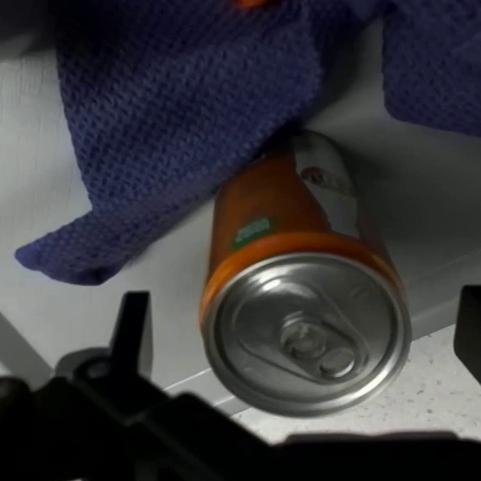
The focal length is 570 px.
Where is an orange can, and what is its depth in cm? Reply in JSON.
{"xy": [305, 284], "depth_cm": 14.5}
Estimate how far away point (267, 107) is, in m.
0.206
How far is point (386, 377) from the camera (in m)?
0.155
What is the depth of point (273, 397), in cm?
15.9
